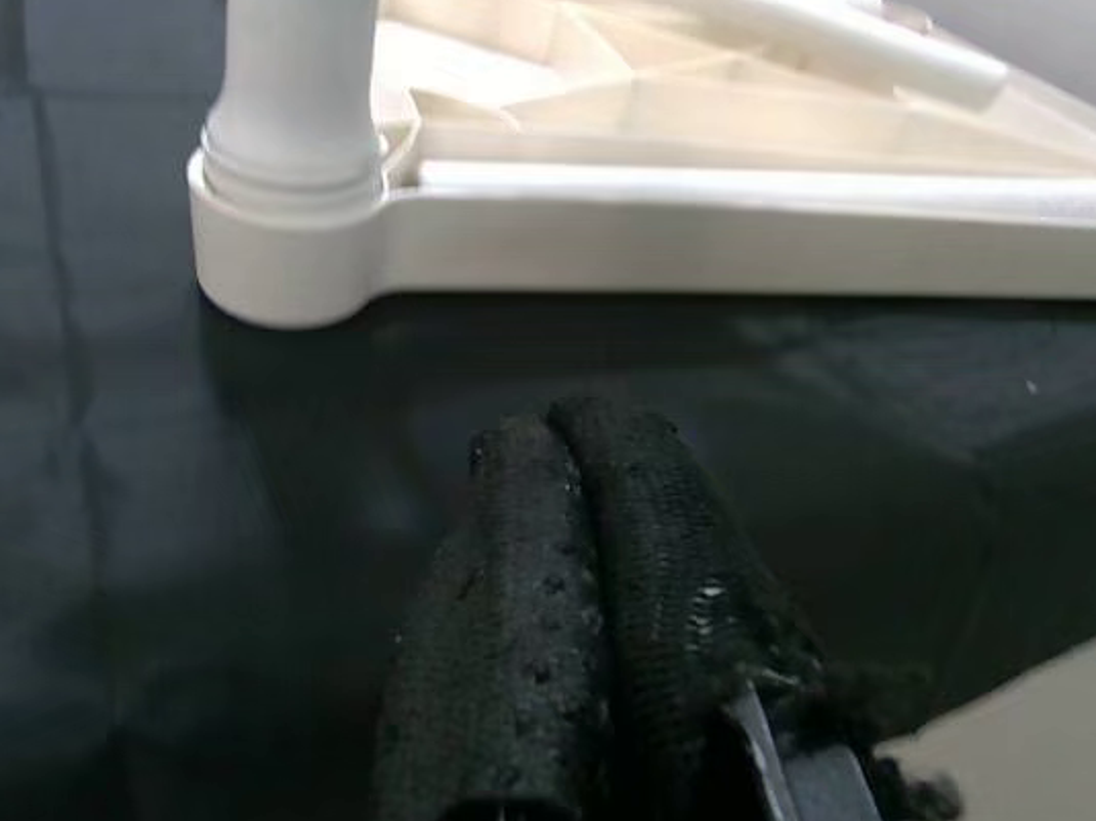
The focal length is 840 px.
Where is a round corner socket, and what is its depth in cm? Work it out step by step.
Location: (287, 271)
Endpoints: (194, 231), (379, 265)
Size in pixels = √((379 - 194)² + (265 - 231)²) = 188 px
Real size ≈ 5.2 cm
Depth = focal length × real size / size in pixels = 840 × 5.2 / 188 = 23.2 cm
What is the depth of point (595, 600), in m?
0.063
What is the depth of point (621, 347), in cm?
26.7
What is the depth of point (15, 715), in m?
0.153
